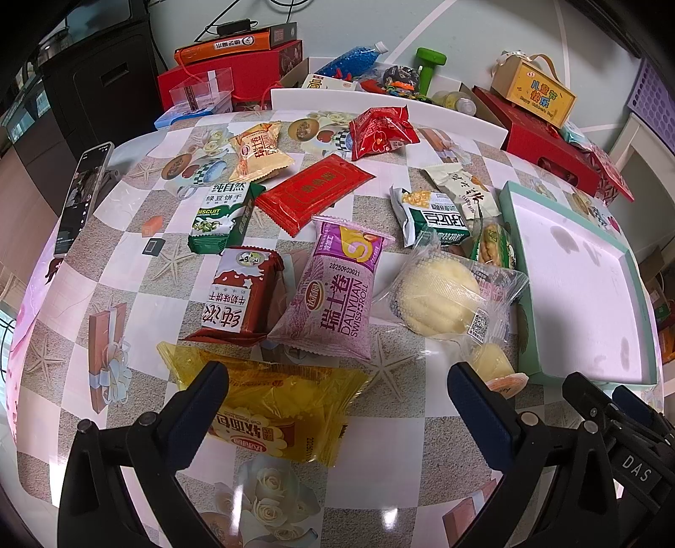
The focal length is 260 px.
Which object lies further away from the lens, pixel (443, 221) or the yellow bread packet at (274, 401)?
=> pixel (443, 221)
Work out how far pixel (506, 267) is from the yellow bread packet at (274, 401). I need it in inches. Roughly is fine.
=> 8
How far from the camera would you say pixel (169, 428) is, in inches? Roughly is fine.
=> 2
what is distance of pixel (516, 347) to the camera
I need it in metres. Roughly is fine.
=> 0.18
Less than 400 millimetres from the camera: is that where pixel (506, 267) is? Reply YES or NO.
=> YES
